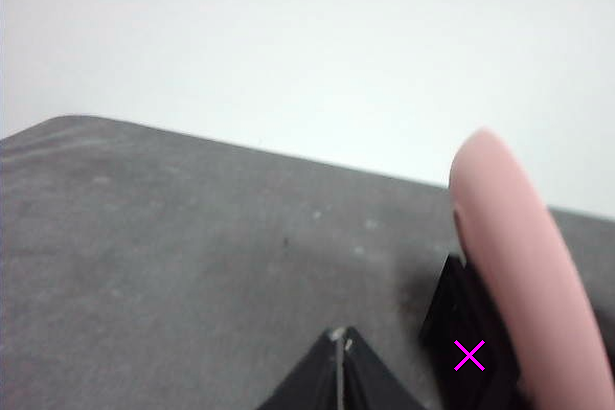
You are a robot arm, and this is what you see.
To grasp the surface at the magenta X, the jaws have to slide right.
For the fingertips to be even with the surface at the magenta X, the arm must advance 14.3 cm.
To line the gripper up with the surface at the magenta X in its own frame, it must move 10.5 cm down.
